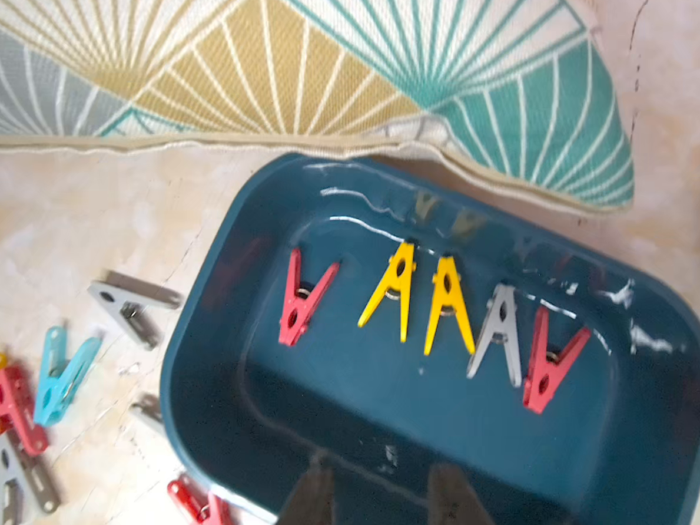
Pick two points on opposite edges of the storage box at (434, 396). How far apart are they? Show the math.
True size ~ 24.7 cm
Edges: (189, 293), (694, 506)
Size in pixels = sqrt((694 - 189)**2 + (506 - 293)**2) = 548 px
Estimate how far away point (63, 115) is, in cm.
18.0
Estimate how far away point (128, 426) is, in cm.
25.5
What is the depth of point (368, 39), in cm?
14.9
